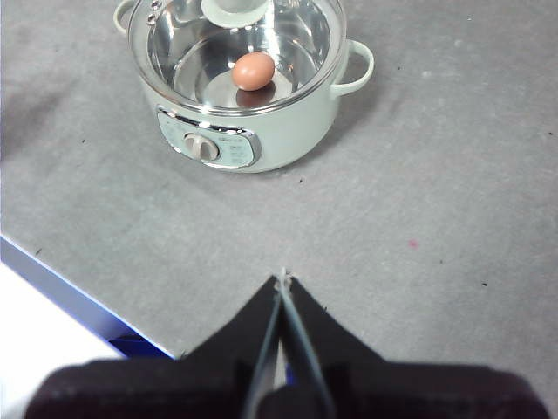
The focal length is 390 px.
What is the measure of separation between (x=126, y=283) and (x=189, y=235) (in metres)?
0.088

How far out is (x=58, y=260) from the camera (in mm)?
465

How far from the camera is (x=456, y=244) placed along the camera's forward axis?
0.471 m

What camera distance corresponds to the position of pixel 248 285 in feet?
1.489

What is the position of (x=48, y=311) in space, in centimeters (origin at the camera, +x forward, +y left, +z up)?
(45.0, 27.0, -11.7)

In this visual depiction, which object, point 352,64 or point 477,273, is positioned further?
point 352,64

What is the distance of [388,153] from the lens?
52.3 cm

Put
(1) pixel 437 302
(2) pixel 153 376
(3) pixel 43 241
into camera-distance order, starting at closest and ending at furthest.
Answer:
(2) pixel 153 376 → (1) pixel 437 302 → (3) pixel 43 241

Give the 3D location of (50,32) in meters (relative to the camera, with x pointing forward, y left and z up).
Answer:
(0.612, 0.367, 0.273)

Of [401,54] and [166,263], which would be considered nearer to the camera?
[166,263]

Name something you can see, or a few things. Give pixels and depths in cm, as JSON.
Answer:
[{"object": "egg", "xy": [254, 71], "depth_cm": 47.9}]

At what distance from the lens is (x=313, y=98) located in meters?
0.409

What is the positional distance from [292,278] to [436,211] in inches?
7.75

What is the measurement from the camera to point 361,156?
52.1 centimetres

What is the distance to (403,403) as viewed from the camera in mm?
54

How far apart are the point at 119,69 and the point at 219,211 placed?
0.279 metres

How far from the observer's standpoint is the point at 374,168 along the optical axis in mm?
514

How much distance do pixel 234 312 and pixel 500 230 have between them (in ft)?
1.086
